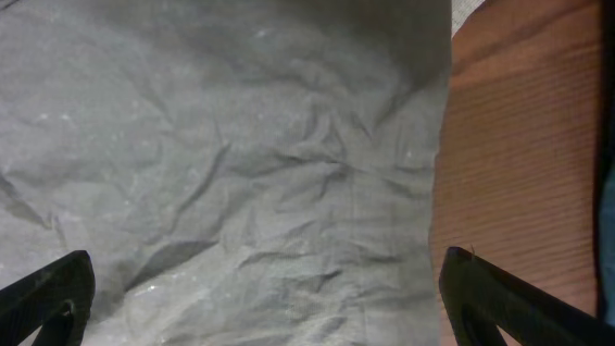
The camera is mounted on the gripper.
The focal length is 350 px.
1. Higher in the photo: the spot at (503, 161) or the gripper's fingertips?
The spot at (503, 161)
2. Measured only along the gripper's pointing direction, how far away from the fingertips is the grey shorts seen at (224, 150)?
11.9 centimetres
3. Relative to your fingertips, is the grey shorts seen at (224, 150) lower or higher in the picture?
Higher
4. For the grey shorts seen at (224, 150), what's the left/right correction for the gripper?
Left 2.4 centimetres
